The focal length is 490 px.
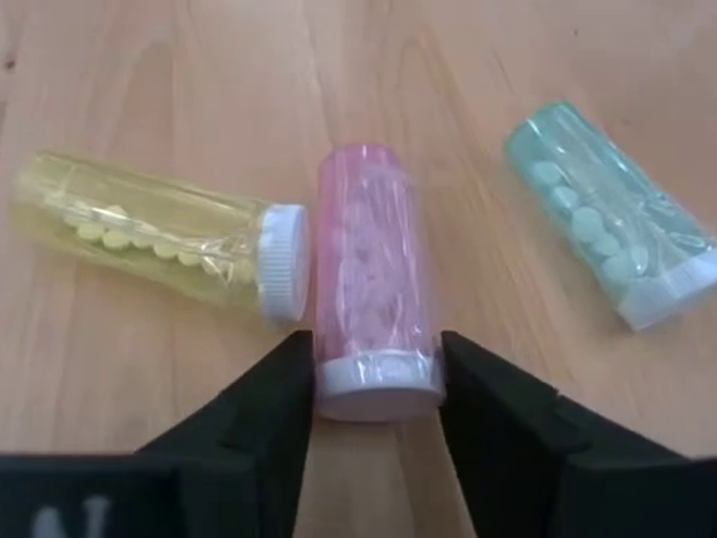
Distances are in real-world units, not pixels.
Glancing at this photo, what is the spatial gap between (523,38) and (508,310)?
116 millimetres

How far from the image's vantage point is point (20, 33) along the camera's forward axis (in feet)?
0.499

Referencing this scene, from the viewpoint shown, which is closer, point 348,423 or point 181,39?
point 348,423

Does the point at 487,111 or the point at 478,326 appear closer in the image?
the point at 478,326

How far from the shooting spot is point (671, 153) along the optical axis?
16.4cm

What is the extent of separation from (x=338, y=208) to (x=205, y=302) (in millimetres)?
39

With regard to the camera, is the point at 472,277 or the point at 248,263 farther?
the point at 472,277

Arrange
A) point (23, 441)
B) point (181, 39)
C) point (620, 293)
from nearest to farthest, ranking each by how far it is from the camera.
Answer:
1. point (23, 441)
2. point (620, 293)
3. point (181, 39)

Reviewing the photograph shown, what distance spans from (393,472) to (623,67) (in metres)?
0.170

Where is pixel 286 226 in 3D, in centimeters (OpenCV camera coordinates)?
(-1.6, -0.9, 10.4)

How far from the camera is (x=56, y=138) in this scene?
13.3 centimetres

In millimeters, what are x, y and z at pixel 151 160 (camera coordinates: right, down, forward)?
(-58, -31, 134)

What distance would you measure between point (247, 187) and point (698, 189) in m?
0.141

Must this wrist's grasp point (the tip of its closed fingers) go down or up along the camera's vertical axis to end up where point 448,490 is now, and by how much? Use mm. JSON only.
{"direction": "down", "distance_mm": 29}

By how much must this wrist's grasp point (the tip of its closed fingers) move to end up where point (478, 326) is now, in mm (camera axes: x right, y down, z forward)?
(24, -4, 13)

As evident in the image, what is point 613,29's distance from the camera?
0.643 ft

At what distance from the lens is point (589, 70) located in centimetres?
18.0

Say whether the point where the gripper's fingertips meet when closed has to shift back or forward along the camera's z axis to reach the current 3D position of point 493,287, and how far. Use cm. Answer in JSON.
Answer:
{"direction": "forward", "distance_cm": 1.9}

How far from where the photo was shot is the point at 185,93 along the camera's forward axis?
0.149m

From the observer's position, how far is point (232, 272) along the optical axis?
105mm

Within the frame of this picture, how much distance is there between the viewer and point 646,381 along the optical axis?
0.122 m

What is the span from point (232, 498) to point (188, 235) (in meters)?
0.073

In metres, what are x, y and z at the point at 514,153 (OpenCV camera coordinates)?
(0.046, -0.034, 0.145)

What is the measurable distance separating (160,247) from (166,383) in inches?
1.19

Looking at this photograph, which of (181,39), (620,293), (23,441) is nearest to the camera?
(23,441)

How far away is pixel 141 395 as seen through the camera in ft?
0.338

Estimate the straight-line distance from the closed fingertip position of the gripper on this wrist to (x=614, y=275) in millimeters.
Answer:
62
